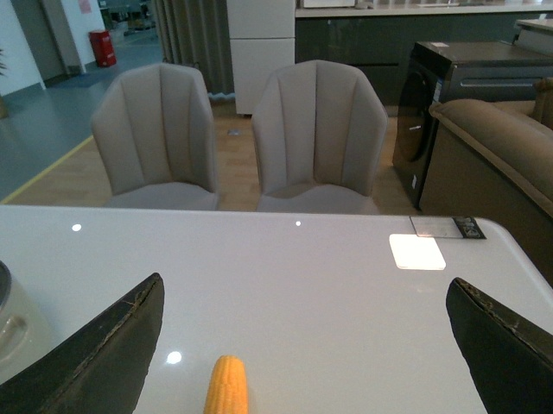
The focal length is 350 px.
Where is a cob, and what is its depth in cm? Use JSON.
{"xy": [226, 383], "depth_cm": 38.1}
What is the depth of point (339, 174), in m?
1.326
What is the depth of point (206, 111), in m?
1.213
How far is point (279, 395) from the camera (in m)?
0.421
